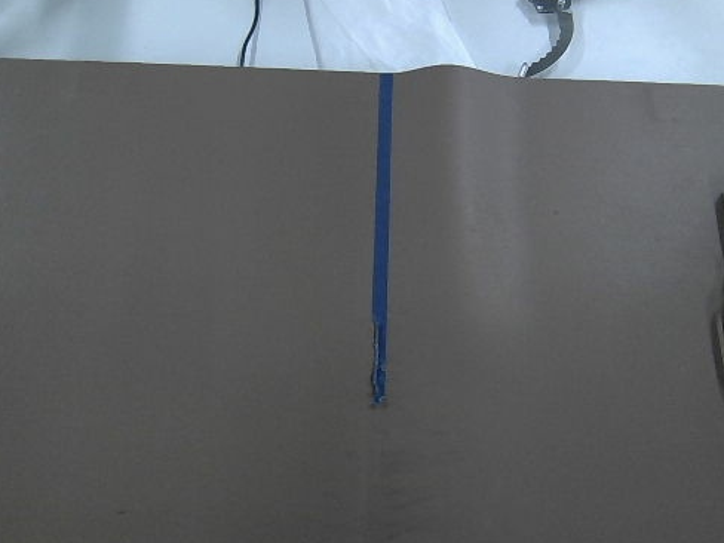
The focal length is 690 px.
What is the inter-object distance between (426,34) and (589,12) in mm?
153

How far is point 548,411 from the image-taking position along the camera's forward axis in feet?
1.370

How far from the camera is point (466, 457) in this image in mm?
408

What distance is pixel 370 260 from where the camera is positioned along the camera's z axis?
1.519ft

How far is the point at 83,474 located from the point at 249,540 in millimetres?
106

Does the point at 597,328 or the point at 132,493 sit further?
the point at 597,328

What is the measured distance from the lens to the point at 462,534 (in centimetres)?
39.0

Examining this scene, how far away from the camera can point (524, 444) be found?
41.0 centimetres

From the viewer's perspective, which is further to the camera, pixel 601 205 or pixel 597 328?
pixel 601 205

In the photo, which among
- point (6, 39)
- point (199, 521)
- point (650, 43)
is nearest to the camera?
point (199, 521)

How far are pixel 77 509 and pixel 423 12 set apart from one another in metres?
0.485

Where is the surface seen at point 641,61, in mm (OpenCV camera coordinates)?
(248, -186, 603)

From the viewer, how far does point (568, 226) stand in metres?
0.470

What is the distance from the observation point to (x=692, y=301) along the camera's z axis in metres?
0.445

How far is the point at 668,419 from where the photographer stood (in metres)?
0.414

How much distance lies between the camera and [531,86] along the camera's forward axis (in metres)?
0.520

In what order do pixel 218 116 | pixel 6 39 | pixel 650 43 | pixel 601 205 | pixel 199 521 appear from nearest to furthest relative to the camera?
pixel 199 521 → pixel 601 205 → pixel 218 116 → pixel 650 43 → pixel 6 39

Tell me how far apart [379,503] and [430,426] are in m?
0.055

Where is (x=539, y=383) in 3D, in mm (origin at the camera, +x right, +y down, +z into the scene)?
(111, 70, 425)

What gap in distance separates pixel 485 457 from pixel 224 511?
155 mm

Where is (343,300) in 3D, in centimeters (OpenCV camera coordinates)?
(-1.2, 1.9, 45.2)

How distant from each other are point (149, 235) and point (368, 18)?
29.4 cm

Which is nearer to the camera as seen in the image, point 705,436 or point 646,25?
point 705,436
